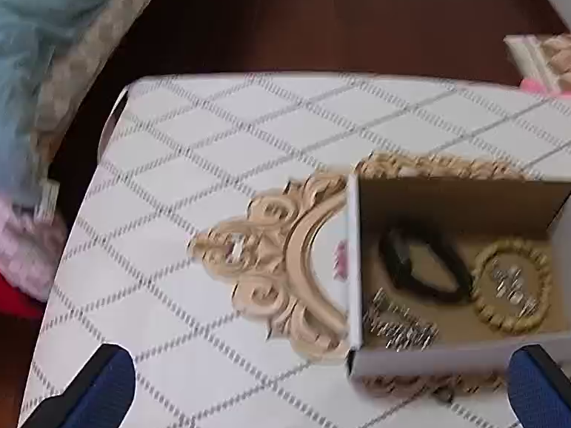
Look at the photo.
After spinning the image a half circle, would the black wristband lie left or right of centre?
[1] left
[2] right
1
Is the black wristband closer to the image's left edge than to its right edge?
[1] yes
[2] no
2
